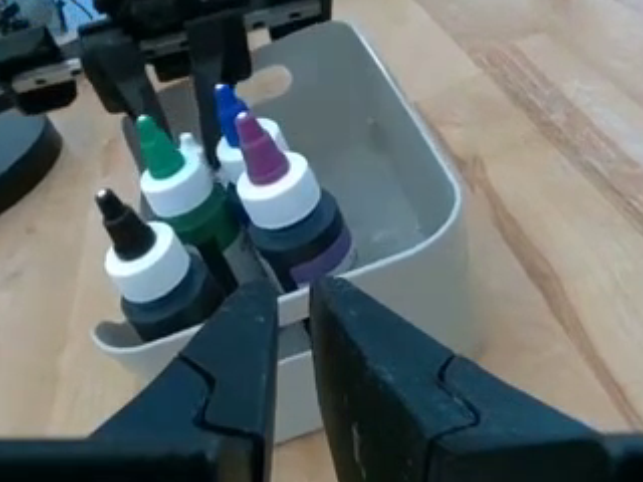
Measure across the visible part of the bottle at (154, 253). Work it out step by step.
Physical size ≈ 2.9 cm
Edges: (113, 282), (178, 238)
Size in pixels = √((178 - 113)² + (282 - 238)²) = 78 px
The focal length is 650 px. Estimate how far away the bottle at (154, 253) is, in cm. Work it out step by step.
Distance from the camera = focal length × physical size / size in pixels = 650 × 2.9 / 78 = 24.2 cm
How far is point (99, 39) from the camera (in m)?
0.334
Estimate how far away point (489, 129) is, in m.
0.370
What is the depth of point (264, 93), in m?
0.390
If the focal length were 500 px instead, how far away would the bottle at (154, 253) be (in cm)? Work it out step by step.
Distance from the camera = focal length × physical size / size in pixels = 500 × 2.9 / 78 = 18.6 cm
